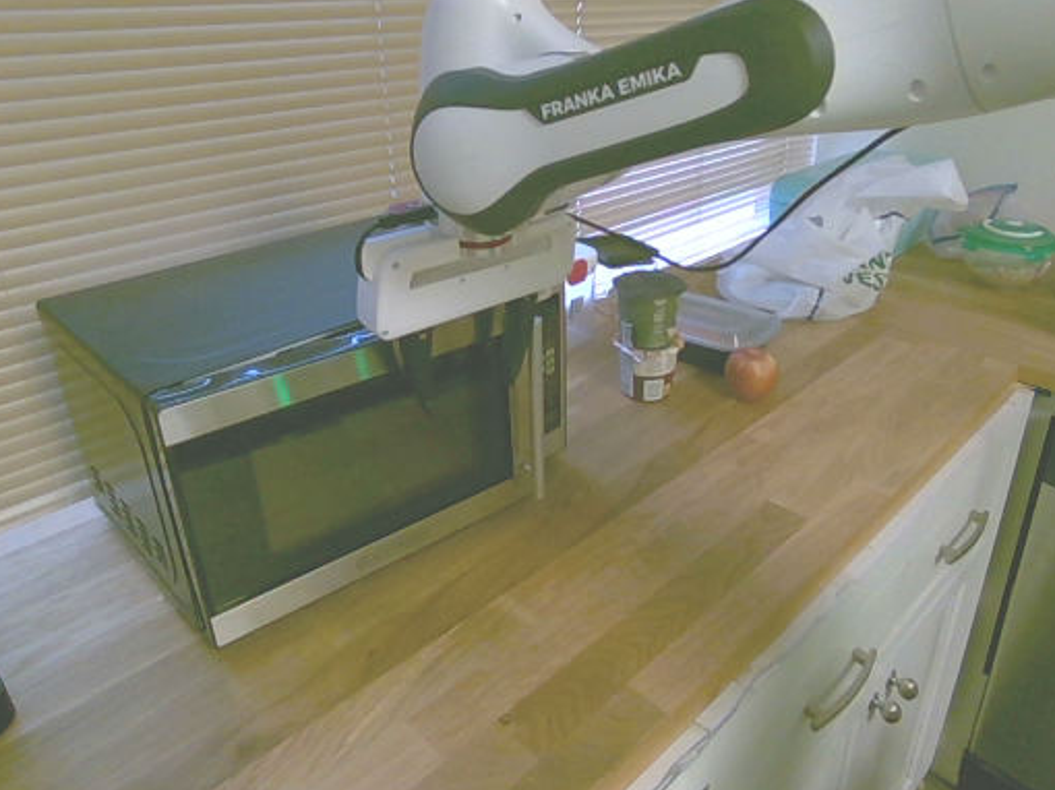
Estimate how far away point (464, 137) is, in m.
0.470
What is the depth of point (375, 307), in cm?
62.4
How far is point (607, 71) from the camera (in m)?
0.423
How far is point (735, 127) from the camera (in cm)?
40.5
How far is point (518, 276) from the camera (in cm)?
70.5
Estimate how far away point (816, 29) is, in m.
0.381
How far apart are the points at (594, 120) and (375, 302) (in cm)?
25.9
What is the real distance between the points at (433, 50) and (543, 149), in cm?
16.9
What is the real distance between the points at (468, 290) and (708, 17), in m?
0.334
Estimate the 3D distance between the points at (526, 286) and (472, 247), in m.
0.085
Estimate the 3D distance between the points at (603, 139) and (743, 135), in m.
0.073
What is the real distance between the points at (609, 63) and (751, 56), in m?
0.074
